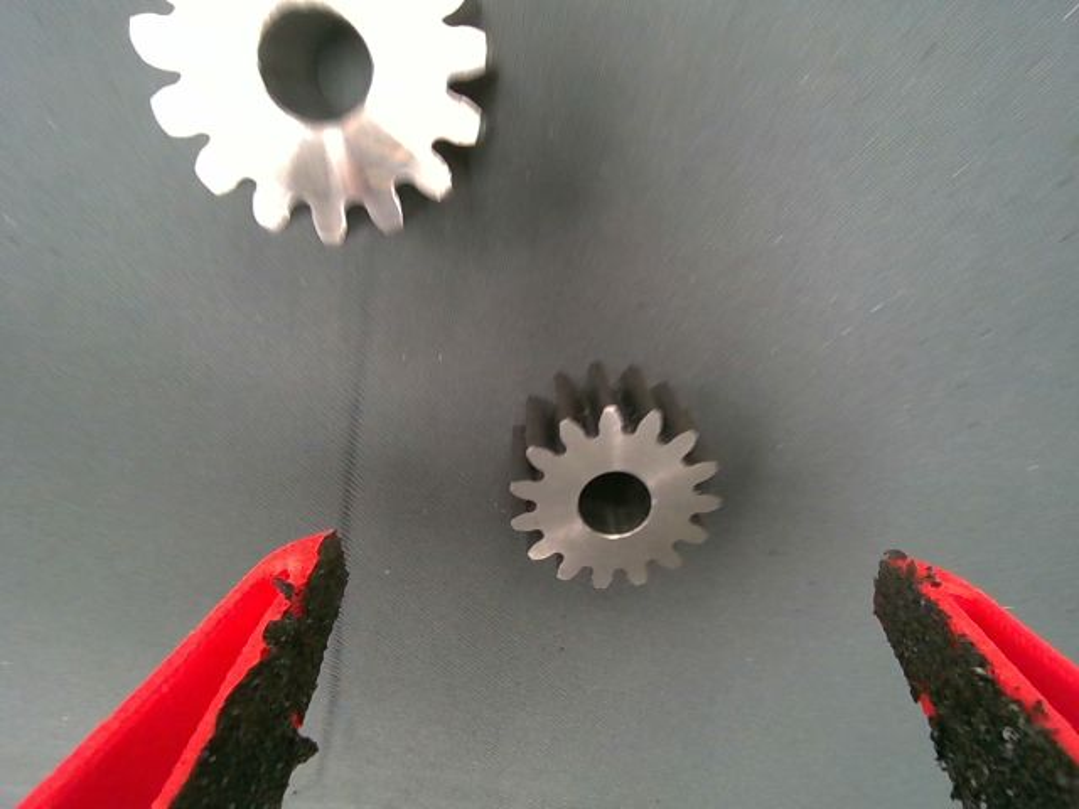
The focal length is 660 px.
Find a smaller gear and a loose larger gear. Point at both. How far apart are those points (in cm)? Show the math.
Smaller gear: pixel (567, 518), depth ≈ 13.5 cm
Loose larger gear: pixel (334, 149), depth ≈ 9.9 cm
Gap across the image ≈ 7.1 cm
Depth gap = 13.5 - 9.9 = 3.6 cm
Distance = sqrt(gap across the image^2 + depth gap^2) = sqrt(7.1^2 + 3.6^2) = 8.0 cm
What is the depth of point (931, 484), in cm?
16.8
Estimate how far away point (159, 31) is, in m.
0.09
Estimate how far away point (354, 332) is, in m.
0.14
